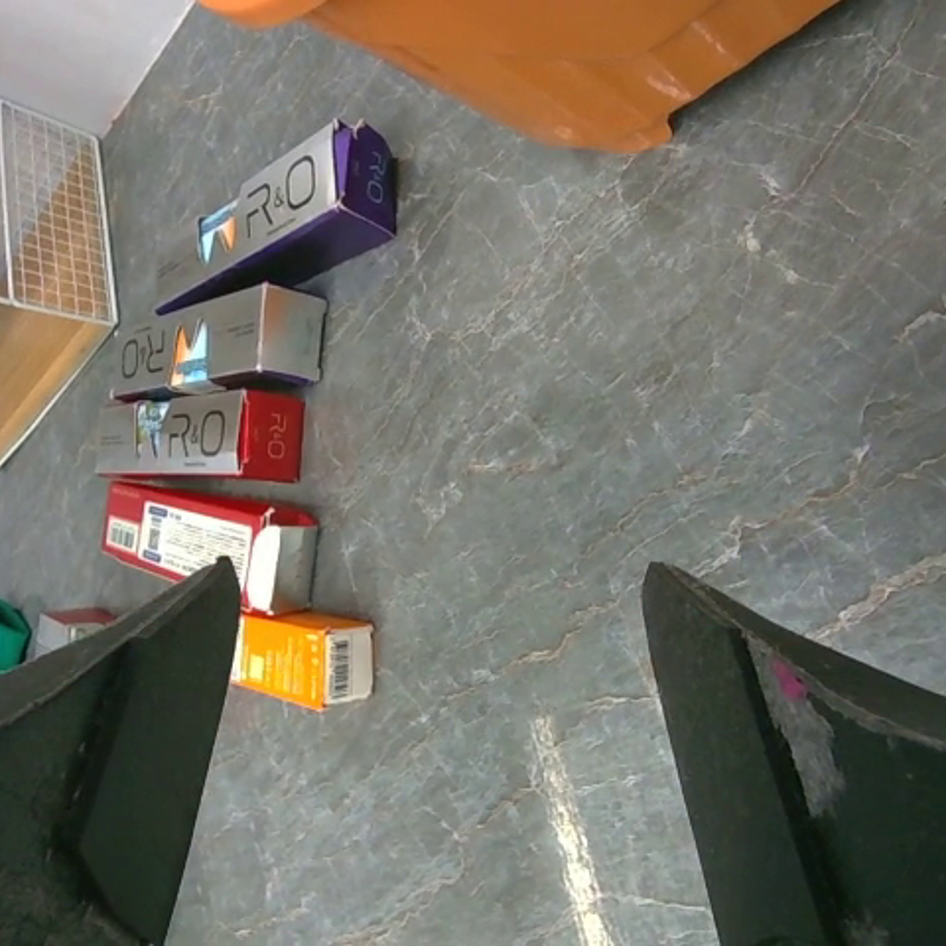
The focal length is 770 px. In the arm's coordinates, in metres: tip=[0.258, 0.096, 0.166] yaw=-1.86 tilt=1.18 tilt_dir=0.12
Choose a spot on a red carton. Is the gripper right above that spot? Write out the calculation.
Red carton: at (166, 533)
Spot straight below the gripper: (759, 582)
Gap right in the picture ~ -0.337 m
Gap up in the picture ~ 0.031 m
Picture right, in the arm's axes = (cos(yaw), sin(yaw)) = (cos(-1.86), sin(-1.86)) = (-0.285, -0.958)
Picture up, in the arm's axes = (-sin(yaw), cos(yaw)) = (0.958, -0.285)
Move = gap right * picture right + gap up * picture up = -0.337 * (-0.285, -0.958) + 0.031 * (0.958, -0.285) = (0.126, 0.314) m
Goal = tip + move = (0.258, 0.096) + (0.126, 0.314) = (0.384, 0.410) m
Length of the move = sqrt(0.126**2 + 0.314**2) = 0.338 m
Lined up (within 0.02 m)? 0.338 >= 0.02, so no
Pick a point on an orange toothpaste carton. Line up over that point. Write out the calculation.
Orange toothpaste carton: at (306, 659)
Spot straight below the gripper: (759, 582)
Gap right in the picture ~ -0.207 m
Gap up in the picture ~ -0.036 m
Picture right, in the arm's axes = (cos(yaw), sin(yaw)) = (cos(-1.86), sin(-1.86)) = (-0.285, -0.958)
Picture up, in the arm's axes = (-sin(yaw), cos(yaw)) = (0.958, -0.285)
Move = gap right * picture right + gap up * picture up = -0.207 * (-0.285, -0.958) + (-0.036) * (0.958, -0.285) = (0.025, 0.209) m
Goal = tip + move = (0.258, 0.096) + (0.025, 0.209) = (0.283, 0.305) m
Length of the move = sqrt(0.025**2 + 0.209**2) = 0.210 m
Lined up to begin with (within 0.02 m)? 0.210 >= 0.02, so no
